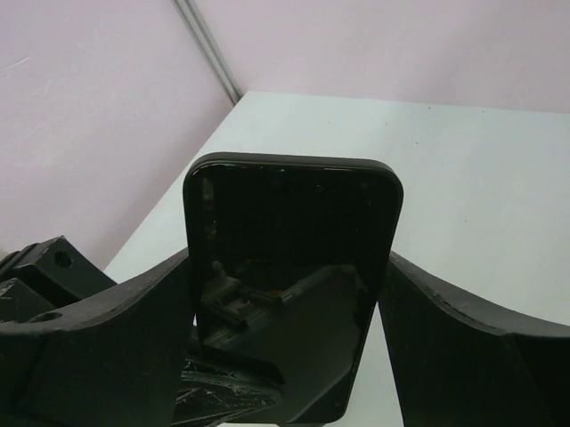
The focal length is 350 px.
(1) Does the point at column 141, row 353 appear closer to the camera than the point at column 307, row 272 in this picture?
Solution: yep
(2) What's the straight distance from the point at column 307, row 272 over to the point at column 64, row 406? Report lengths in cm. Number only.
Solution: 8.3
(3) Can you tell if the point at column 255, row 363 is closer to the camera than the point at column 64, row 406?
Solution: nope
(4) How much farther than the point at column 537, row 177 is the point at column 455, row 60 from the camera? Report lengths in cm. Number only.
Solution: 7.5
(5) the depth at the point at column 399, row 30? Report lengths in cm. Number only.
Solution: 56.9
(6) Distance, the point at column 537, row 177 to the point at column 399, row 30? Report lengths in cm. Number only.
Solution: 31.4
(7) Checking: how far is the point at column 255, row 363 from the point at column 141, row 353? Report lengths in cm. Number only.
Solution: 7.2
